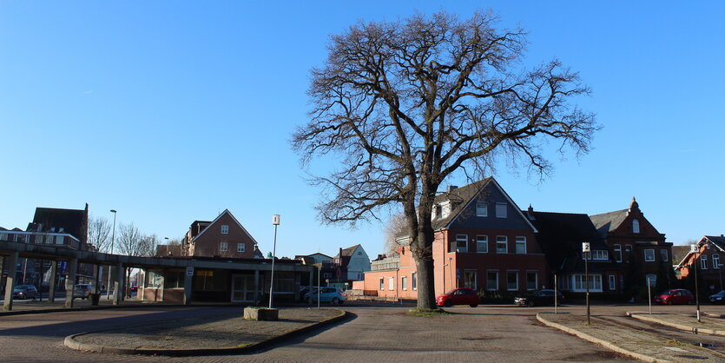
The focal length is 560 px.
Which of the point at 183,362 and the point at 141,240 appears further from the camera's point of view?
the point at 141,240

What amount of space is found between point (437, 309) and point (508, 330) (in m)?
8.54

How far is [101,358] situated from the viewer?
12.1m

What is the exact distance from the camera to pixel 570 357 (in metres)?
13.5

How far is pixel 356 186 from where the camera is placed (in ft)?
94.0

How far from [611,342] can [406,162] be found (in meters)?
14.9

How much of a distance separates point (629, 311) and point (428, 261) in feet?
48.2

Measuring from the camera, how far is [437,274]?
174 feet

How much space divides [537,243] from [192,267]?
3145 cm

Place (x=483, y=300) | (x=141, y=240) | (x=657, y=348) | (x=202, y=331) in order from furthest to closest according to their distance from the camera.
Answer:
(x=141, y=240), (x=483, y=300), (x=202, y=331), (x=657, y=348)

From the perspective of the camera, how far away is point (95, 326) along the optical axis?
19.8 meters

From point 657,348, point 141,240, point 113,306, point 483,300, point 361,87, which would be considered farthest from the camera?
point 141,240

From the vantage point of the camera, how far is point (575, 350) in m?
14.9

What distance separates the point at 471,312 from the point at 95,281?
28.9m

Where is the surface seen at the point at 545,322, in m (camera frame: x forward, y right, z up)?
(24.11, 7.88, -6.07)

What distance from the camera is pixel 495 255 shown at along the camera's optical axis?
167 feet

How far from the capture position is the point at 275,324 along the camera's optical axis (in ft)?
64.6

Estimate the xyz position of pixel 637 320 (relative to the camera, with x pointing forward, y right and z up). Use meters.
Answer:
(28.06, 13.79, -6.94)

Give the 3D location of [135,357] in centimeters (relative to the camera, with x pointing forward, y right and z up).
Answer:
(1244, -505, -390)

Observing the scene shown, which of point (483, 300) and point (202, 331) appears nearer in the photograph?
point (202, 331)

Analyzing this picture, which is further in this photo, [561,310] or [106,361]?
[561,310]

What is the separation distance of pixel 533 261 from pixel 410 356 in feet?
136

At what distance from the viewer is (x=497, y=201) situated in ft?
173
